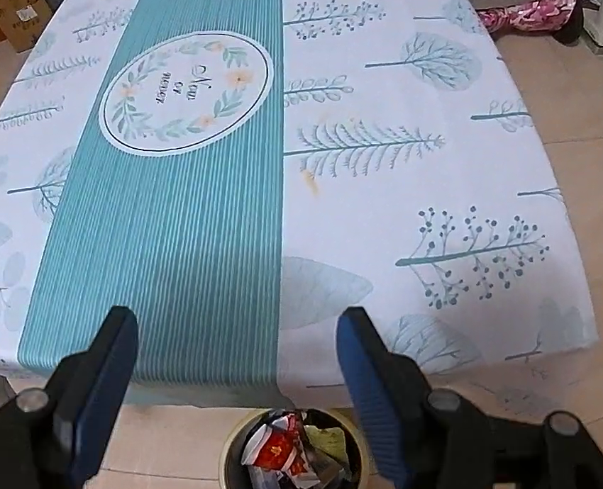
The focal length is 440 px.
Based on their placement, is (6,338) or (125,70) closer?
(6,338)

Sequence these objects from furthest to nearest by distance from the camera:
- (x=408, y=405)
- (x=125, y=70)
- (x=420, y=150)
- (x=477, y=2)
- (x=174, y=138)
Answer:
(x=477, y=2)
(x=125, y=70)
(x=174, y=138)
(x=420, y=150)
(x=408, y=405)

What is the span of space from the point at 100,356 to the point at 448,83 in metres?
0.408

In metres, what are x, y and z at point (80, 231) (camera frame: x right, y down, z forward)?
(-0.203, -0.009, 0.364)

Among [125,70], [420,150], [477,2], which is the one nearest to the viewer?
[420,150]

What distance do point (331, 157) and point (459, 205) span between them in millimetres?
117

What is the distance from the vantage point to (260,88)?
0.422 m

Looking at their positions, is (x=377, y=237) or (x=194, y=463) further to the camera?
(x=194, y=463)

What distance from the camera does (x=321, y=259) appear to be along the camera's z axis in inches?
12.97

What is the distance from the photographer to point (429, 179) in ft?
1.150

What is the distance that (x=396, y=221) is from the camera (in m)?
0.336

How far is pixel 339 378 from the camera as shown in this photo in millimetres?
289

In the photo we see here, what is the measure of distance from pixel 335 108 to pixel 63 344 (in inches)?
12.79

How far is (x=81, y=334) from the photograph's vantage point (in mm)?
317

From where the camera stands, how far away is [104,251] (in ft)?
1.154

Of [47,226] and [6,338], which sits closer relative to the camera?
[6,338]

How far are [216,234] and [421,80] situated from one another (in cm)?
25.3

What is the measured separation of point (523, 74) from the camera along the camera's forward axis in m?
1.236

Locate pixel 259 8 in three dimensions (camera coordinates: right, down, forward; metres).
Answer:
(-0.046, -0.301, 0.496)

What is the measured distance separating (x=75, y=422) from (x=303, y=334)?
0.776 feet

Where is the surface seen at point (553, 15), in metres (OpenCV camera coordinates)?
(0.925, -0.759, 1.183)

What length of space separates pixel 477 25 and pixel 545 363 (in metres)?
0.378

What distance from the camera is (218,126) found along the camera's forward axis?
1.324ft
